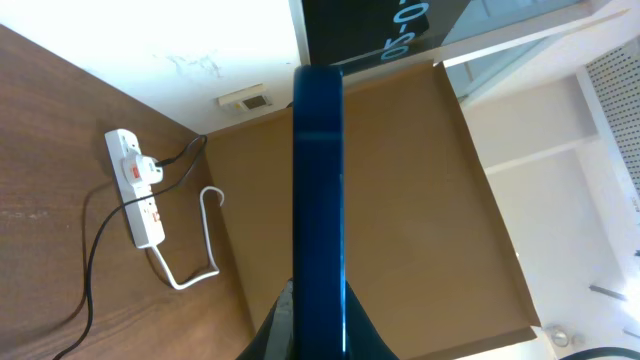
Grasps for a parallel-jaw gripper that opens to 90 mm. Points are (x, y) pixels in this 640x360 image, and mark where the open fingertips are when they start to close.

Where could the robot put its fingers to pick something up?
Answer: [[145, 153], [155, 194]]

